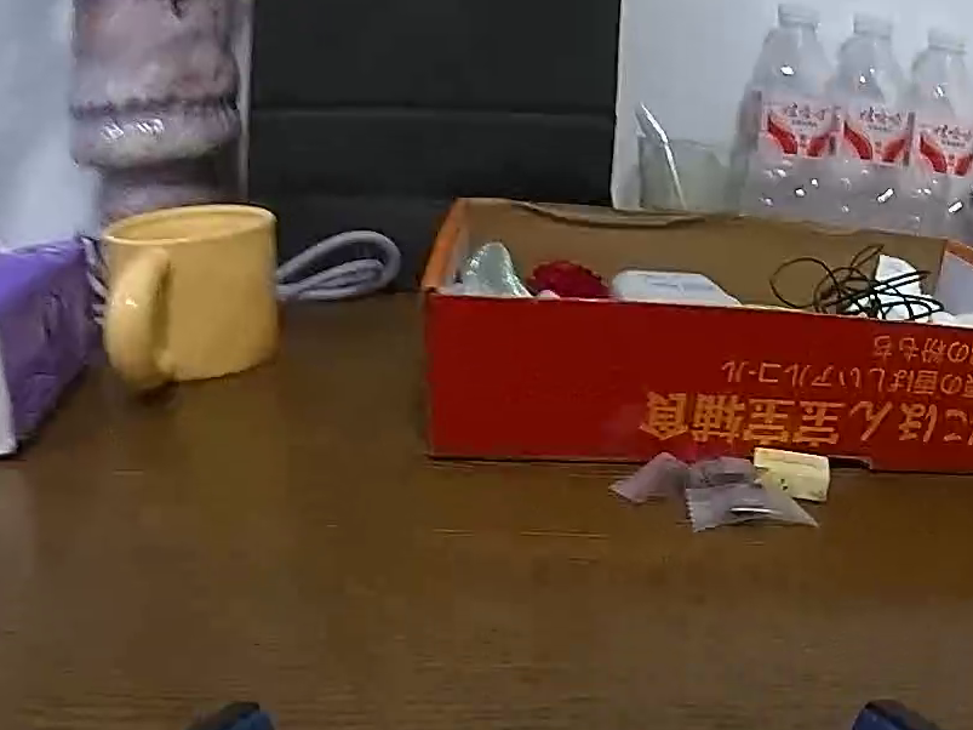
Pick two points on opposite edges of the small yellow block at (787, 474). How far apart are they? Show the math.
True size ~ 3.0 cm
Edges: (757, 469), (829, 482)
Size in the image = sqrt((829 - 757)**2 + (482 - 469)**2) = 73 px
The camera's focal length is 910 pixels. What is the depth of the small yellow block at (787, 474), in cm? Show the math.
Distance from the camera = focal length * true size / size in the image = 910 * 3.0 / 73 = 37.4 cm
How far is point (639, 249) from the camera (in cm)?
55.4
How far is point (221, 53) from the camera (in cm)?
55.9
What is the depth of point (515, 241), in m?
0.55
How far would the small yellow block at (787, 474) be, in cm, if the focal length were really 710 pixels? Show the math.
Distance from the camera = focal length * true size / size in the image = 710 * 3.0 / 73 = 29.2 cm
